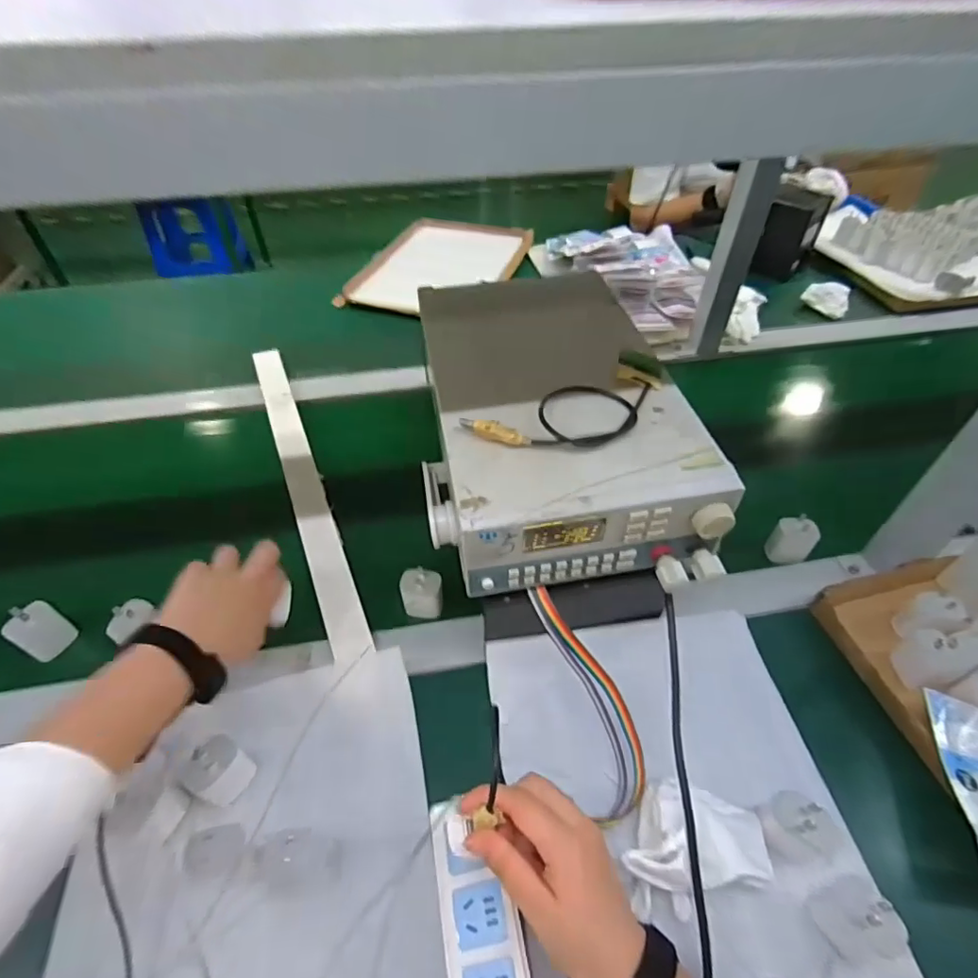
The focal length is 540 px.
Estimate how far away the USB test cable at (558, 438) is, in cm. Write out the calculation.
Endpoints: (475, 436), (659, 371)
Physical span ~ 16.3 cm
Span in pixels = sqrt((659 - 475)**2 + (436 - 371)**2) = 195 px
Depth = focal length * physical span / span in pixels = 540 * 16.3 / 195 = 45.1 cm
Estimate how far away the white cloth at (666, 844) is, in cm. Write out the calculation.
Endpoints: (620, 857), (770, 858)
Physical span ~ 11.3 cm
Span in pixels = sqrt((770 - 620)**2 + (858 - 857)**2) = 150 px
Depth = focal length * physical span / span in pixels = 540 * 11.3 / 150 = 40.7 cm
